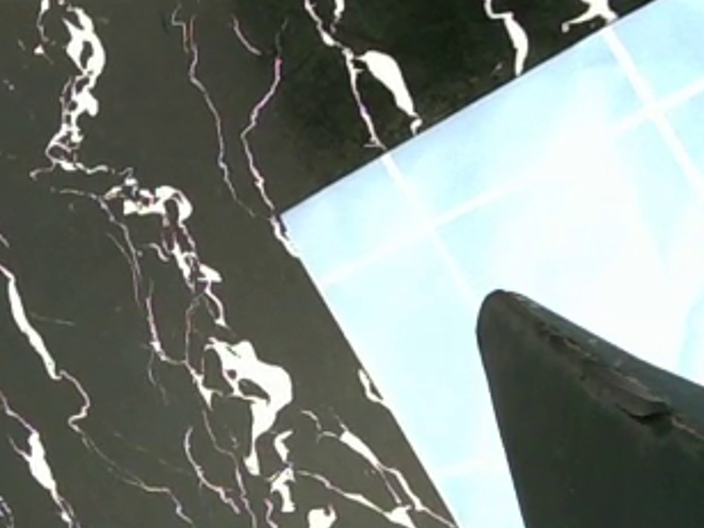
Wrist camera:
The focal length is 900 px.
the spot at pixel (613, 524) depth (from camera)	10.7 cm
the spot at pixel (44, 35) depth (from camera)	34.8 cm
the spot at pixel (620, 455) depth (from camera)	10.5 cm
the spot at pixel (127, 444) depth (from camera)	38.7 cm
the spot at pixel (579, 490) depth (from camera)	11.7 cm
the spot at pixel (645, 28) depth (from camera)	27.9 cm
